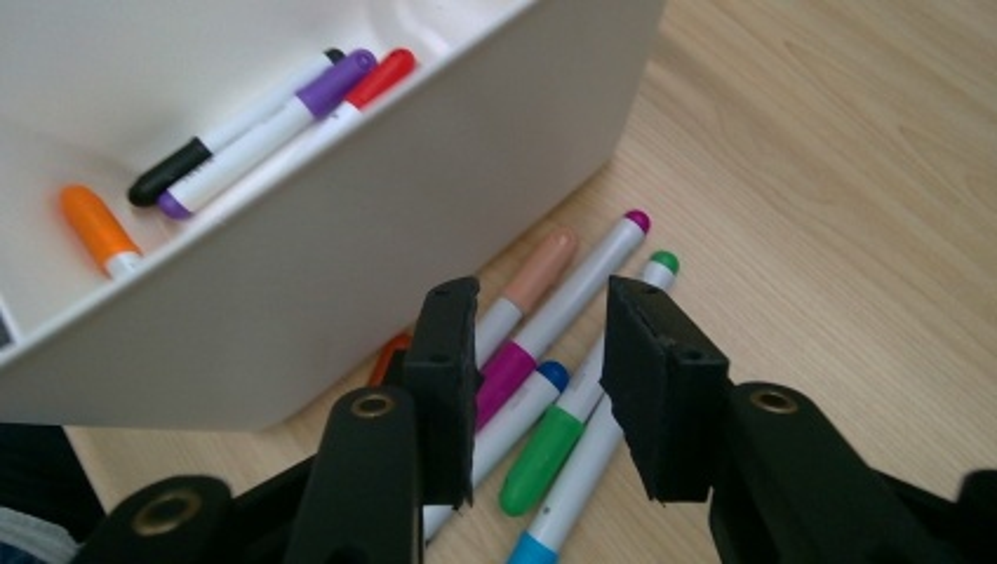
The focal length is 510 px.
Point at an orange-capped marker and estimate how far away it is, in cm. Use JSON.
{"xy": [116, 252], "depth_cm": 22.5}
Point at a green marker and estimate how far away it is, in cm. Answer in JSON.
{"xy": [542, 459], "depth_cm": 20.7}
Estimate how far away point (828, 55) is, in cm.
28.1
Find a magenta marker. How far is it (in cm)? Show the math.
Location: (320, 97)
Edge pixels: (165, 211), (372, 59)
Size in the image = sqrt((372 - 165)^2 + (211 - 59)^2) = 257 px
Physical size: about 13.0 cm
Depth = focal length * physical size / size in the image = 510 * 13.0 / 257 = 25.8 cm
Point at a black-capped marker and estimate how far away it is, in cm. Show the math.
Location: (189, 158)
Edge pixels: (131, 202), (331, 49)
Size in the image = sqrt((331 - 131)^2 + (202 - 49)^2) = 252 px
Physical size: about 13.0 cm
Depth = focal length * physical size / size in the image = 510 * 13.0 / 252 = 26.3 cm
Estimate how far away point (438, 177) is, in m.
0.15
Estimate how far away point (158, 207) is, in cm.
26.3
